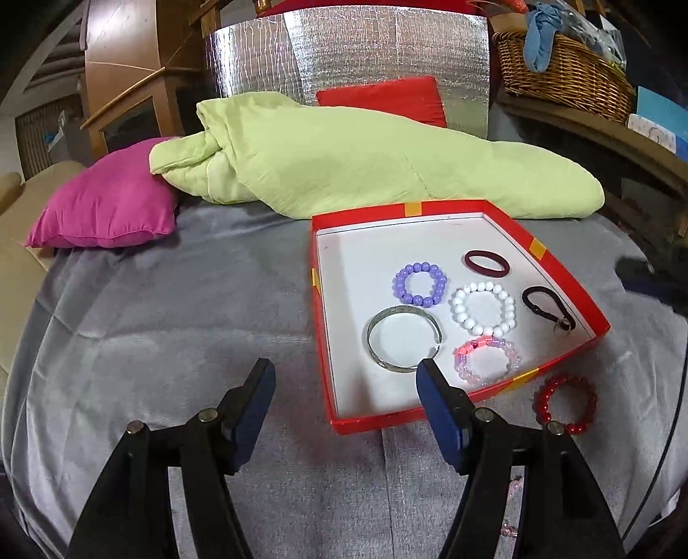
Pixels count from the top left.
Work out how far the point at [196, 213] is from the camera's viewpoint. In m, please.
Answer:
0.417 meters
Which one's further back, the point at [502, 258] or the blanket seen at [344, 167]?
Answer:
The blanket seen at [344, 167]
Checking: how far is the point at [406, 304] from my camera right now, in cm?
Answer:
23.9 centimeters
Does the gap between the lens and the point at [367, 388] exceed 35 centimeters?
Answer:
Nope
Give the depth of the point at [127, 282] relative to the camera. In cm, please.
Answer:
34.7 centimeters
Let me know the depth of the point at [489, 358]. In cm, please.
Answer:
18.6 centimeters
